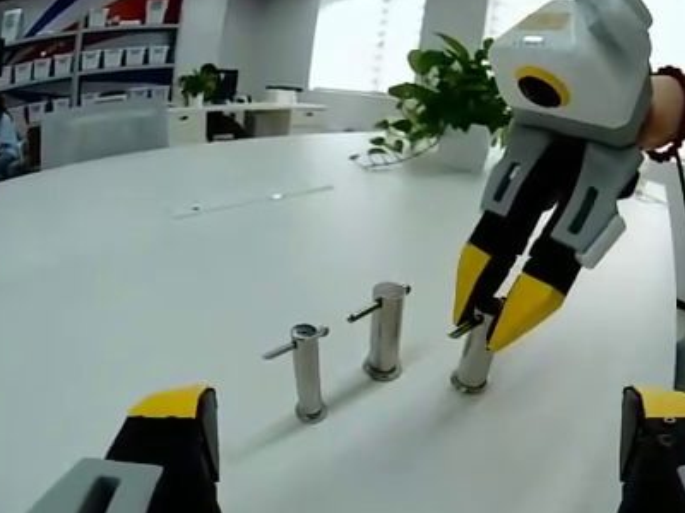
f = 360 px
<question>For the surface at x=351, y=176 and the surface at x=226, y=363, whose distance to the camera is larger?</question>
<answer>Farther: the surface at x=351, y=176</answer>
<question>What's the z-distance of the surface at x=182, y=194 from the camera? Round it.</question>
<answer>I'd estimate 57 centimeters.</answer>
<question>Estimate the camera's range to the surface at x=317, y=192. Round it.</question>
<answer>Maybe 61 centimeters.</answer>
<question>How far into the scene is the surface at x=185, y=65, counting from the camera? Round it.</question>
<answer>The surface at x=185, y=65 sits about 429 centimeters away.</answer>
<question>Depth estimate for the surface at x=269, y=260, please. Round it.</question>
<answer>That's 38 centimeters.</answer>
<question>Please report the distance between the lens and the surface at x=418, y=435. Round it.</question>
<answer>The camera is 19 centimeters from the surface at x=418, y=435.</answer>
